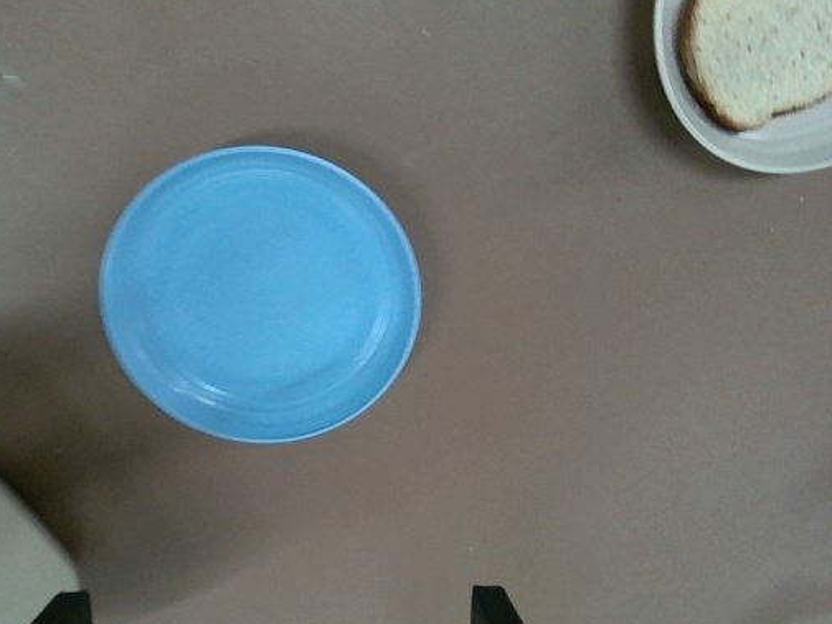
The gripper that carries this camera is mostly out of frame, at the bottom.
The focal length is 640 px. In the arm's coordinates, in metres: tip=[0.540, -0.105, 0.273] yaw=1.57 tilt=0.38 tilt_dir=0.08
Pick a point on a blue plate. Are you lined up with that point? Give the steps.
Blue plate: at (261, 288)
Where the gripper would land: (295, 266)
Offset right in the image ≈ -0.023 m
Offset up in the image ≈ -0.014 m
Image right, in the arm's axes = (cos(yaw), sin(yaw)) = (cos(1.57), sin(1.57)) = (0.001, 1.000)
Image up, in the arm's axes = (-sin(yaw), cos(yaw)) = (-1.000, 0.001)
Move = offset right * image right + offset up * image up = -0.023 * (0.001, 1.000) + (-0.014) * (-1.000, 0.001) = (0.014, -0.023) m
Target = tip + move = (0.540, -0.105) + (0.014, -0.023) = (0.554, -0.128) m
Distance to move = sqrt(0.014^2 + (-0.023)^2) = 0.027 m
Lined up (within 0.02 m)? 0.027 >= 0.02, so no
